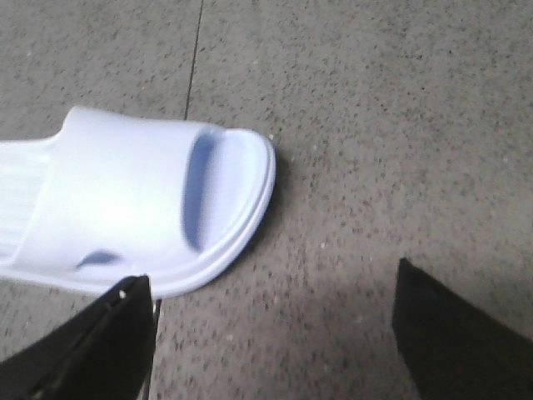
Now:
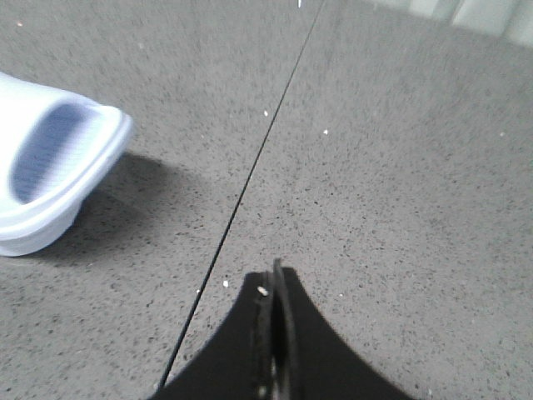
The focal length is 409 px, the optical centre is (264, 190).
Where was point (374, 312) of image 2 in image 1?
[368, 248]
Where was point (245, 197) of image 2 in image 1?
hidden
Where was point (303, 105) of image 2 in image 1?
[218, 46]
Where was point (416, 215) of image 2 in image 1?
[385, 115]
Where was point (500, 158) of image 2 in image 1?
[465, 10]
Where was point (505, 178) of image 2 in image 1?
[478, 30]
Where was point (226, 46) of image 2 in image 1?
[113, 18]
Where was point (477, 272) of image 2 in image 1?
[479, 153]
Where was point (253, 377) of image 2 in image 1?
on the gripper
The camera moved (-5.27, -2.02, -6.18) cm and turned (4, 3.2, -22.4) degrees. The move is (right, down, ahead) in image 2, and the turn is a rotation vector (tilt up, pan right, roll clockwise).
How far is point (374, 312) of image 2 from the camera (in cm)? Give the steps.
In image 1: (368, 248)
Lens distortion: small
Corrected for the turn = (368, 248) rotated by (-4, -3.2, 22.4) degrees = (311, 307)
Shift in x = 311 - 374 = -63 px
Pixels from centre = 311 - 264 = 47 px
Depth = (focal length * move right - pixels from centre * move ahead) / shift = (409 * (-5.27) - 47 * (-6.18)) / (-63) = (-2155.43 - (-290.46)) / (-63) = -1864.97 / (-63) = 29.6 cm
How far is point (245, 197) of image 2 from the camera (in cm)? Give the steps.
In image 1: hidden, so can't triangulate
Estimated depth ~ 33.9 cm
